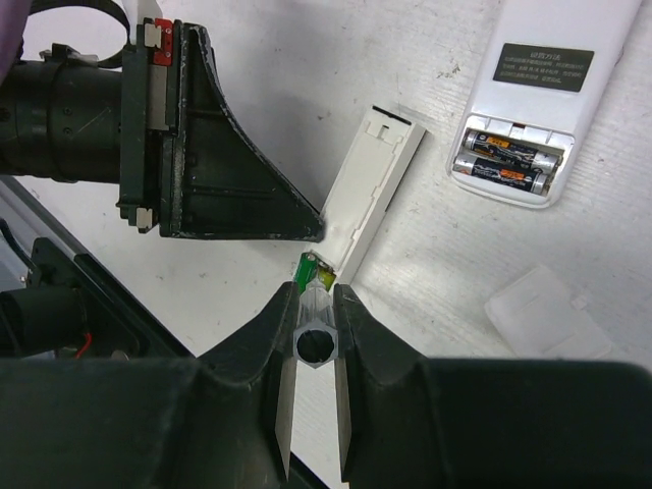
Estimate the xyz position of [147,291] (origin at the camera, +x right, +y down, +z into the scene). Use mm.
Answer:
(-157, 43, 356)

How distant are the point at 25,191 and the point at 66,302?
0.181 m

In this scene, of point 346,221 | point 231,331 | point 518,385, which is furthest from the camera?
point 231,331

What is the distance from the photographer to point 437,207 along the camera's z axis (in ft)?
0.722

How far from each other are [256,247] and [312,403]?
0.115m

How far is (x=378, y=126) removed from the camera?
0.725ft

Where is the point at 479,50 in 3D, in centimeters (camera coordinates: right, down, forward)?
(8.0, -9.9, 20.4)

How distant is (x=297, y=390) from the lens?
0.277 meters

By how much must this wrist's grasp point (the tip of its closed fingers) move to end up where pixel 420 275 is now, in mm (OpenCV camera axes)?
(58, 0, 78)

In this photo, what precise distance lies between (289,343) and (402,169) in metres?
0.150

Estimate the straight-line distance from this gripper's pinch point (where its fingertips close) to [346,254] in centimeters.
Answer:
8.3

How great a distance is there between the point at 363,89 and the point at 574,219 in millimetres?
134

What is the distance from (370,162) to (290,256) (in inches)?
3.44

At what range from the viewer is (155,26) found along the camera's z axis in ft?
0.573

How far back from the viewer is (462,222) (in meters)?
0.214

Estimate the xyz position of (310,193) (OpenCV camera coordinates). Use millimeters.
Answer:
(-9, -33, 262)

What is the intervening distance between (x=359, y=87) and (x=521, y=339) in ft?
0.547

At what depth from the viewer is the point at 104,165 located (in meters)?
0.190

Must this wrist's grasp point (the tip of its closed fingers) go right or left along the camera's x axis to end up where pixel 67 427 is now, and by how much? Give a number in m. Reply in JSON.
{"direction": "left", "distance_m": 0.017}

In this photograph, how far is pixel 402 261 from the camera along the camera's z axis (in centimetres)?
23.2

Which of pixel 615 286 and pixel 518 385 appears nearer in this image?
pixel 518 385

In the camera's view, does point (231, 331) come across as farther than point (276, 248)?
Yes

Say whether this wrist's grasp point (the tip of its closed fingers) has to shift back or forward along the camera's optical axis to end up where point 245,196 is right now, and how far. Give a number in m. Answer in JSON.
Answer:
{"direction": "forward", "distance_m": 0.058}

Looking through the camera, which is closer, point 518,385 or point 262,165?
point 518,385

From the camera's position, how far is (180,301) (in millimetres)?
334

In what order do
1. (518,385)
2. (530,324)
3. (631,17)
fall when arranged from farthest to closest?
(530,324) > (631,17) > (518,385)

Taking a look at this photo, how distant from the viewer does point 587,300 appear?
7.36 inches
